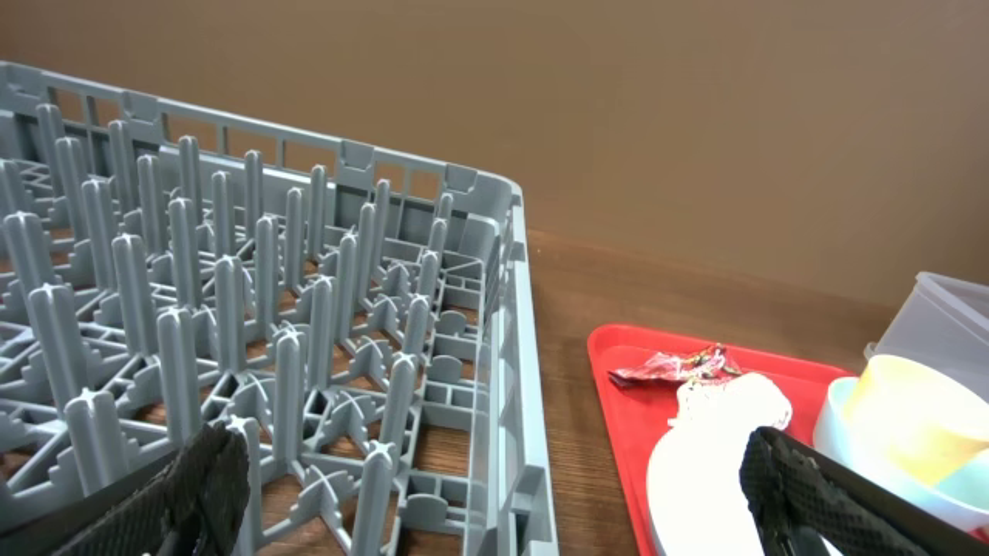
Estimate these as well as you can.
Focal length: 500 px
**Taking rightward in the camera view as positive, is the sideways position of the crinkled red wrapper minus that of the gripper negative or positive?**
Positive

**Numbering the items starting from the image's right edge, which gets number 1, the yellow cup or the crinkled red wrapper?**
The yellow cup

**If the camera image were accidentally flipped horizontally once, which side of the gripper would the yellow cup be on, left or right?**
Left

**Pushed sideways the long way to the frame's border, which border does the bowl at <952, 501> hit, left or right?**
Left

